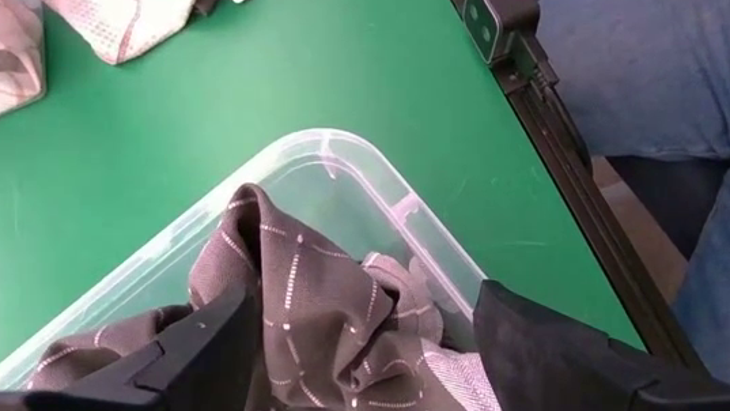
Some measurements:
The dark cloth at (333, 335) — how much sideways and how much up or down to line up? left by 0.3 inches and down by 1.6 inches
Determine the axial distance between the fingertips and the dark cloth at (333, 335). 1.9 inches
